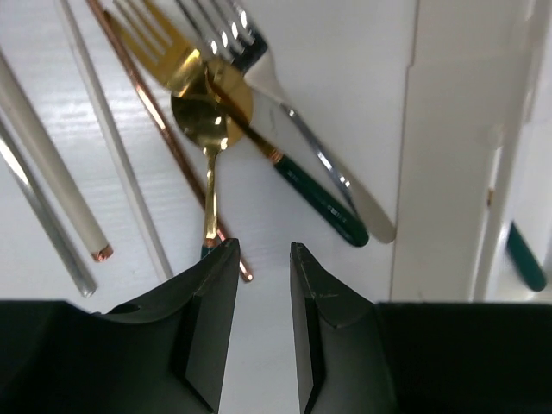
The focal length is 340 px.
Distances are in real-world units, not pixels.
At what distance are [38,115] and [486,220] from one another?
21.7cm

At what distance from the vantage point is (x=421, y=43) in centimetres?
18.2

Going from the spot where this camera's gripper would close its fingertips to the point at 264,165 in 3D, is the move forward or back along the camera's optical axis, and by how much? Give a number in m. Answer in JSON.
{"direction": "forward", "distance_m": 0.048}

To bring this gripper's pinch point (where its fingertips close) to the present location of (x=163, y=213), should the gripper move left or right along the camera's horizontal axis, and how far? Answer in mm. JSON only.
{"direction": "left", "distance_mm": 60}

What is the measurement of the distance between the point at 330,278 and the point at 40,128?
165 millimetres

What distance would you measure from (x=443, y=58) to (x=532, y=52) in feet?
0.172

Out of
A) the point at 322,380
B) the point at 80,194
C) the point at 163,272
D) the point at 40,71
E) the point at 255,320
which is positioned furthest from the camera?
the point at 255,320

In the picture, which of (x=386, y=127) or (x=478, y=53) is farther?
(x=386, y=127)

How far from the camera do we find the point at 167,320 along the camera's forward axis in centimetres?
6.2

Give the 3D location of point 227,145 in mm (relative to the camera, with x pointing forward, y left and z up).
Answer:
(179, 26, 34)

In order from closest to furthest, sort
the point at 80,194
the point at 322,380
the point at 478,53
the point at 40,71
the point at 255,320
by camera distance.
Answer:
the point at 322,380
the point at 478,53
the point at 40,71
the point at 80,194
the point at 255,320

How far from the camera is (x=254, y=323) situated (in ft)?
0.777

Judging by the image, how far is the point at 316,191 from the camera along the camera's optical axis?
0.205 metres

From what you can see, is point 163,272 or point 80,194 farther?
point 163,272

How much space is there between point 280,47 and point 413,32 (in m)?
0.075

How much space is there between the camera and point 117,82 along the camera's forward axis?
0.557 feet

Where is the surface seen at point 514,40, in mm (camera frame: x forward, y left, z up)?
(125, -89, 63)

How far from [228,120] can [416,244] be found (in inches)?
5.20

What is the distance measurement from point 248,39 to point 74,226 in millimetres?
140

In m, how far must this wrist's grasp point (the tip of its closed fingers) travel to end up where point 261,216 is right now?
0.061

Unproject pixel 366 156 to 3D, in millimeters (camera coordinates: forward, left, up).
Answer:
(206, -55, 33)

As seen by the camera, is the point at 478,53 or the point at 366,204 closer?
the point at 478,53

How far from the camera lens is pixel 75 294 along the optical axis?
207 mm

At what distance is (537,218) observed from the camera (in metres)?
0.243

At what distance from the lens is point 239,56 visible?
17.2 cm

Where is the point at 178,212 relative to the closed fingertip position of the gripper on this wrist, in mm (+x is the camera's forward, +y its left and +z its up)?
(50, 51, 15)

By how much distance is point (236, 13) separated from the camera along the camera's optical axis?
167 mm
